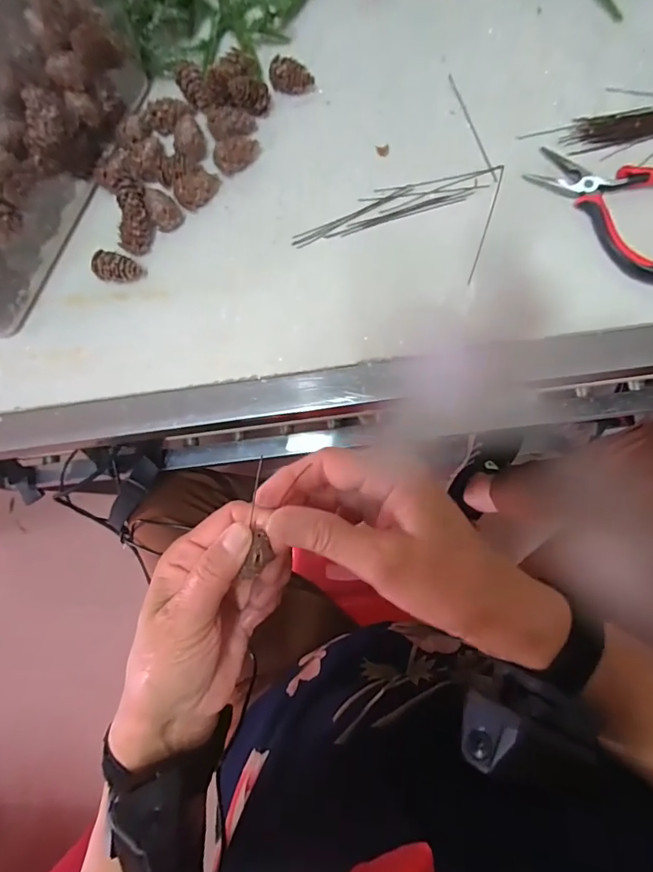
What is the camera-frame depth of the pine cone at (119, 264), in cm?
35.1
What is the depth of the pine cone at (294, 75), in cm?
36.8
